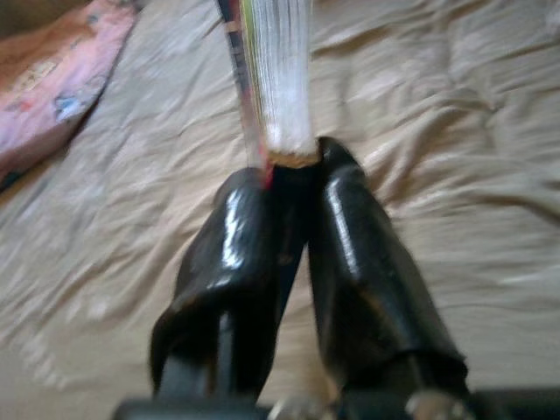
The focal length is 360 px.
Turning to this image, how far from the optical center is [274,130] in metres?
0.075

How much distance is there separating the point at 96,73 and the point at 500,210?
0.907 m

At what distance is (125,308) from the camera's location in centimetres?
40.9

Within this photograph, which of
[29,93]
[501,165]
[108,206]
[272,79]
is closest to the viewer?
[272,79]

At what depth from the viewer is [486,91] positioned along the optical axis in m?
0.407

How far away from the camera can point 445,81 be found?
439 millimetres

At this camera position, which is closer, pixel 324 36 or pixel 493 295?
pixel 493 295

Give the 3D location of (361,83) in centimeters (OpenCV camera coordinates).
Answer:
(12.1, -17.7, 50.0)

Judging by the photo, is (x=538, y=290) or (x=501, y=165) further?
(x=501, y=165)

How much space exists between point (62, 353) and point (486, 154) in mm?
517

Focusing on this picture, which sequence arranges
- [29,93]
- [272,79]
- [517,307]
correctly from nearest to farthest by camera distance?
[272,79] → [517,307] → [29,93]

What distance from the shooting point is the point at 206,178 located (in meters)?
0.498

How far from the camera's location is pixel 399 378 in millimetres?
68

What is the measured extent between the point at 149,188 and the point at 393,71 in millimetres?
398

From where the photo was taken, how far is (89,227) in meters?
0.531

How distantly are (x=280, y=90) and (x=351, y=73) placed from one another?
489mm

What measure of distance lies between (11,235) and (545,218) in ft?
2.449

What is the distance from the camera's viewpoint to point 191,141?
0.570 metres

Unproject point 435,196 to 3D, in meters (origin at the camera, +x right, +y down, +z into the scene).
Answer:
(0.158, -0.010, 0.347)

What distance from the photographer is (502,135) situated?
0.364m

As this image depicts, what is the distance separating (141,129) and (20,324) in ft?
1.213

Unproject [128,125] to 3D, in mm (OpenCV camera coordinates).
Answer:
(-293, -159, 685)

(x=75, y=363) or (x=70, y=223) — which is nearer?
(x=75, y=363)
